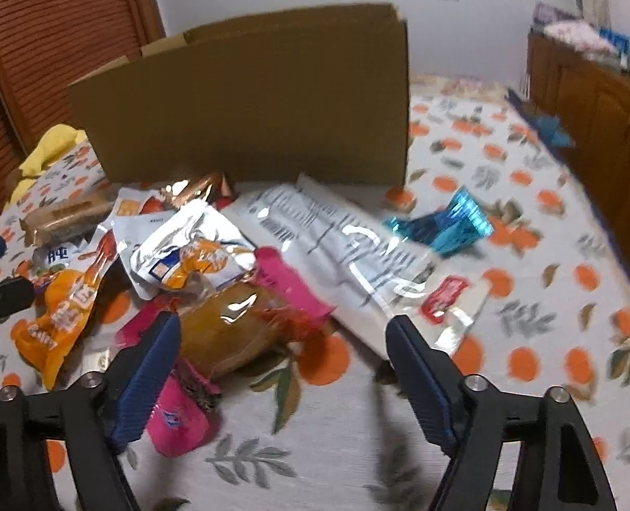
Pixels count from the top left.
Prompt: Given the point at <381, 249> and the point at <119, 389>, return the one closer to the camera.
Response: point at <119, 389>

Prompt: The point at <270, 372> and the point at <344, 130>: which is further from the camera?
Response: point at <344, 130>

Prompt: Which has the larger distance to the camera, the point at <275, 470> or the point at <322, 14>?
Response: point at <322, 14>

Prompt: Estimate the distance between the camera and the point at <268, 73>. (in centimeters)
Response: 18.3

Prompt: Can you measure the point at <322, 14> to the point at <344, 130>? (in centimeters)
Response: 24.2

